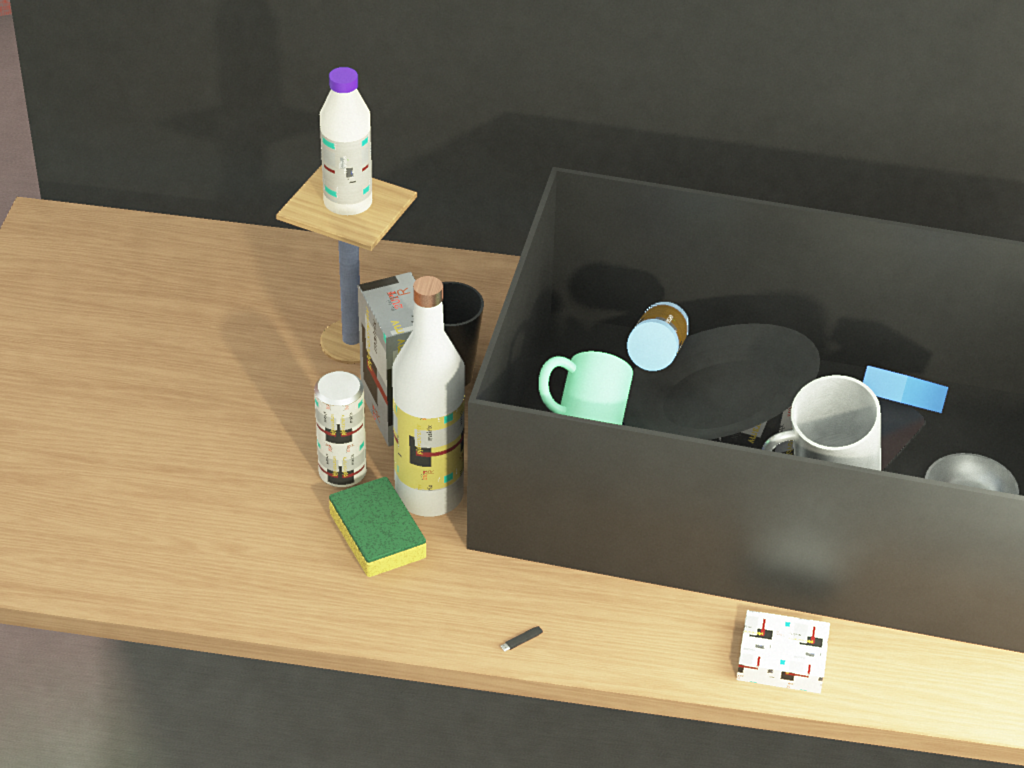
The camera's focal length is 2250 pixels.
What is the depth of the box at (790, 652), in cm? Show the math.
Real size ≈ 8.4 cm
Endpoints: (742, 645), (824, 658)
Size in the image = √((824 - 742)² + (658 - 645)²) = 83 px
Distance = focal length · real size / size in the image = 2250 · 8.4 / 83 = 227.7 cm
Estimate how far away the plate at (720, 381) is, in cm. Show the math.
Real size ≈ 21.5 cm
Endpoints: (626, 405), (819, 357)
Size in the image = √((819 - 626)² + (405 - 357)²) = 199 px
Distance = focal length · real size / size in the image = 2250 · 21.5 / 199 = 243.1 cm
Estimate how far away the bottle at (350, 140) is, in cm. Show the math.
Real size ≈ 5.3 cm
Endpoints: (321, 142), (370, 139)
Size in the image = √((370 - 321)² + (142 - 139)²) = 49 px
Distance = focal length · real size / size in the image = 2250 · 5.3 / 49 = 243.4 cm
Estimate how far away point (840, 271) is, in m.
2.566
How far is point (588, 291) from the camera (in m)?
2.674
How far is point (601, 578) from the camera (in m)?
2.408
